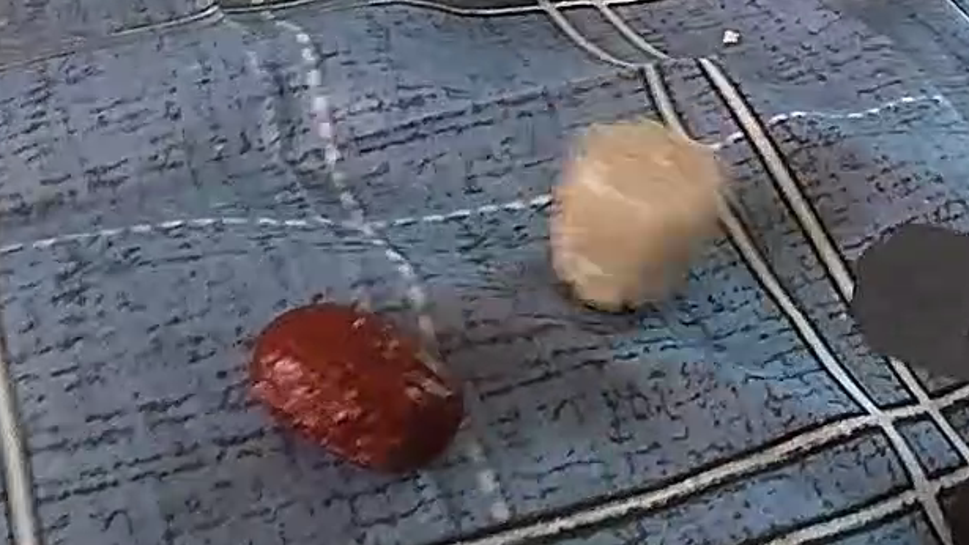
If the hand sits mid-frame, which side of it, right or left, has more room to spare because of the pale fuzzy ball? left
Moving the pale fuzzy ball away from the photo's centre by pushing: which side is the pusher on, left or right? left
